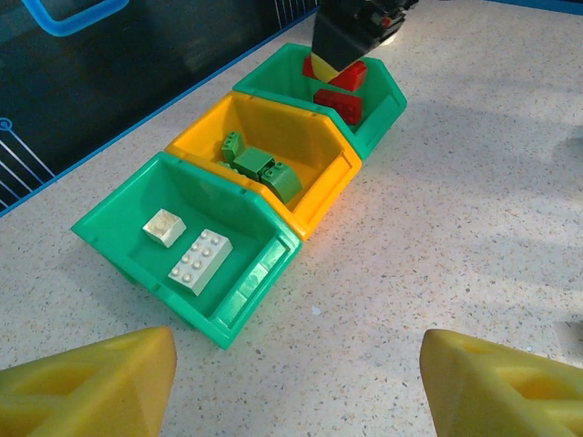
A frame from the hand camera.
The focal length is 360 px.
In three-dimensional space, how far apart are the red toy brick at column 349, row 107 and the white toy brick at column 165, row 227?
Approximately 27.3 centimetres
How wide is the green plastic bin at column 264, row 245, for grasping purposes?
Approximately 11.9 centimetres
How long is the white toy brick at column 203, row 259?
Approximately 6.2 centimetres
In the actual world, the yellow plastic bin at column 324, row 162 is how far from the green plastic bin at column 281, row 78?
Approximately 15.1 centimetres
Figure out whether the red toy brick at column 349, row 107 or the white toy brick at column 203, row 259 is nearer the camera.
The white toy brick
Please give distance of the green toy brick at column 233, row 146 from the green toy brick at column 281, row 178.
Approximately 8.0 centimetres
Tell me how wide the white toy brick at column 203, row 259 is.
Approximately 3.6 centimetres
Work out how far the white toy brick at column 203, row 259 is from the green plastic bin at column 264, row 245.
Approximately 6.4 centimetres
